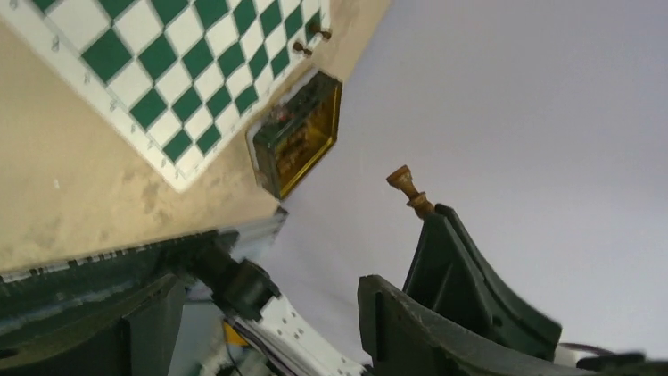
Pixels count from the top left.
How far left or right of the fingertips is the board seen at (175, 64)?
left: 0.111m

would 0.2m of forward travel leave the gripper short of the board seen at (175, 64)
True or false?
true

